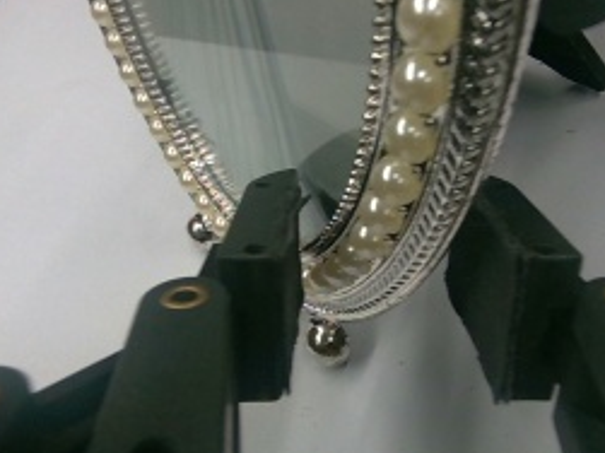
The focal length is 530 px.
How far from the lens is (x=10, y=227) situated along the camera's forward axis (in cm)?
20.6

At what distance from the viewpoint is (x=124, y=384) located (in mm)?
60

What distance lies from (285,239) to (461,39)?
39 mm

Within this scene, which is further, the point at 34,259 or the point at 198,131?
the point at 34,259

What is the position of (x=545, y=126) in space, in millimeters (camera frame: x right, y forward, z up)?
(72, 149, 29)

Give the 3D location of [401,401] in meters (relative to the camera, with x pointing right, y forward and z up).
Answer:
(0.023, 0.120, -0.041)

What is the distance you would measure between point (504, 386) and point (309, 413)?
60mm

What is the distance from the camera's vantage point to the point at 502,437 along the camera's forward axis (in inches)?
4.24

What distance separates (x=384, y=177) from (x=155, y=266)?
0.361 ft

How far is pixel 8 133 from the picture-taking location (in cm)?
24.6

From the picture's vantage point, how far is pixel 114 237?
184mm

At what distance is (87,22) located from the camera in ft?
0.941

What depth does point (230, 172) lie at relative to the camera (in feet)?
0.473

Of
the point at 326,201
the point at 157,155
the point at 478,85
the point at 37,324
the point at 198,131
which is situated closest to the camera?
the point at 478,85

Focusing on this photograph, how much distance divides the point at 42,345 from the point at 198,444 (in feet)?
0.445

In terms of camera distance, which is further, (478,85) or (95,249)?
(95,249)

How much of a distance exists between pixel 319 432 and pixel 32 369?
9.4 cm

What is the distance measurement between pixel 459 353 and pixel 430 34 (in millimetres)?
81

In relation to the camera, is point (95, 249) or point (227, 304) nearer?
point (227, 304)

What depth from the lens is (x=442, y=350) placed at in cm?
12.3

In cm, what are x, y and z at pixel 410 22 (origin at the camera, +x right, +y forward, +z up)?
(1.3, 6.4, 2.5)

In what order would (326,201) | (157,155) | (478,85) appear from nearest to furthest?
(478,85), (326,201), (157,155)

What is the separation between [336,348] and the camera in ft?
0.410
